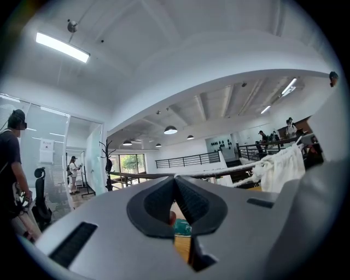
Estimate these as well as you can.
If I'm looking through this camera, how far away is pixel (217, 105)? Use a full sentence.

The distance between the lens and pixel (217, 105) is 4.45 m.

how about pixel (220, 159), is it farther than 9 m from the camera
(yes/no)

No

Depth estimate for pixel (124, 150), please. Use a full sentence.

From the lens, pixel (124, 150) is about 4.93 m away.

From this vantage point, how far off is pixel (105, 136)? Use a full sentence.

Relative to the camera, pixel (105, 136) sits at a depth of 1.90 m.

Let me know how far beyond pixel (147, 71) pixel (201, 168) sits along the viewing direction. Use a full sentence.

Pixel (201, 168) sits deeper in the scene than pixel (147, 71), by 4.73 m.

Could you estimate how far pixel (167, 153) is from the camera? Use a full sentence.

The depth of pixel (167, 153) is 7.68 m.

